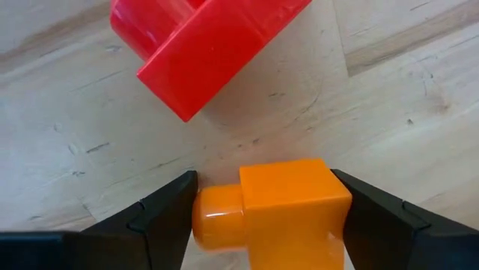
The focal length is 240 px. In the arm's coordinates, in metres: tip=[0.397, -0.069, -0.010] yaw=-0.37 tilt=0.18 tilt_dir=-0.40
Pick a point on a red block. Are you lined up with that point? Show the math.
Red block: pixel (213, 45)
Spot straight below the gripper: (264, 179)
Offset right in the image ≈ -0.022 m
Offset up in the image ≈ 0.056 m
Image right, in the arm's axes = (cos(yaw), sin(yaw)) = (cos(-0.37), sin(-0.37)) = (0.932, -0.362)
Image up, in the arm's axes = (-sin(yaw), cos(yaw)) = (0.362, 0.932)
Move = offset right × image right + offset up × image up = -0.022 × (0.932, -0.362) + 0.056 × (0.362, 0.932) = (0.000, 0.060) m
Goal = tip + move = (0.397, -0.069) + (0.000, 0.060) = (0.397, -0.009) m
Distance to move = √(0.000² + 0.060²) = 0.060 m
Lined up (within 0.02 m)? 0.060 ≥ 0.02, so no
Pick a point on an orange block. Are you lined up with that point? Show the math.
Orange block: pixel (288, 206)
Spot straight below the gripper: (264, 179)
Offset right in the image ≈ 0.001 m
Offset up in the image ≈ 0.005 m (measured parallel to the ground, though from here the point appears below the landing spot)
Image right, in the arm's axes = (cos(yaw), sin(yaw)) = (cos(-0.37), sin(-0.37)) = (0.932, -0.362)
Image up, in the arm's axes = (-sin(yaw), cos(yaw)) = (0.362, 0.932)
Move = offset right × image right + offset up × image up = 0.001 × (0.932, -0.362) + 0.005 × (0.362, 0.932) = (0.003, 0.004) m
Goal = tip + move = (0.397, -0.069) + (0.003, 0.004) = (0.400, -0.065) m
Distance to move = √(0.003² + 0.004²) = 0.005 m
Lined up (within 0.02 m)? 0.005 < 0.02, so yes
